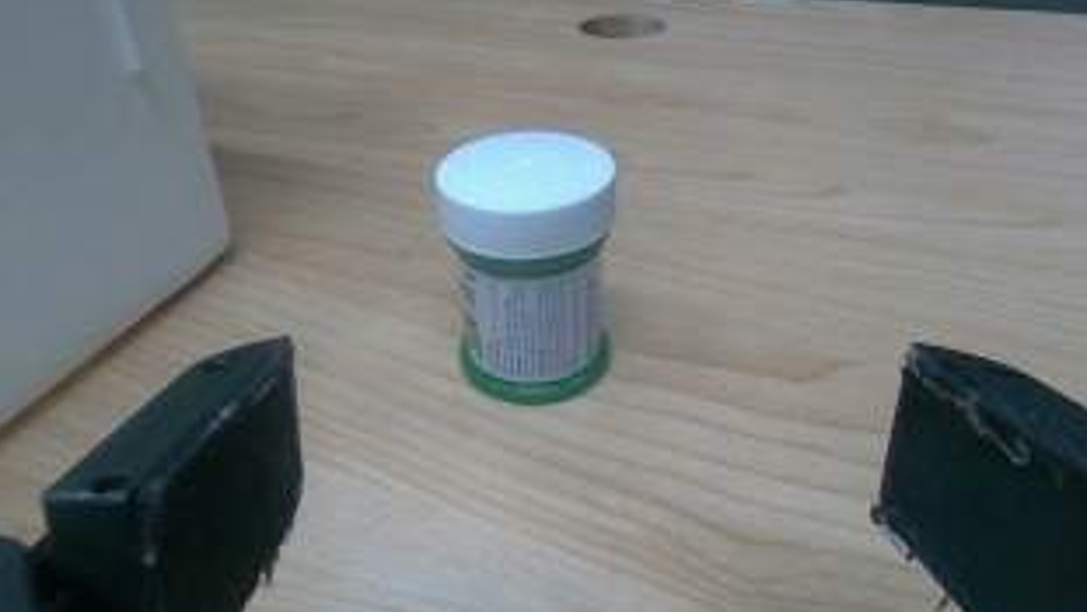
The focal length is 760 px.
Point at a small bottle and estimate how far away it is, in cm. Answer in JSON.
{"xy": [526, 183], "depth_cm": 16.4}
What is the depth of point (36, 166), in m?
0.177
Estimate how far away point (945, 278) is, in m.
0.222
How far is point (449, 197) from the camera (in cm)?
16.3
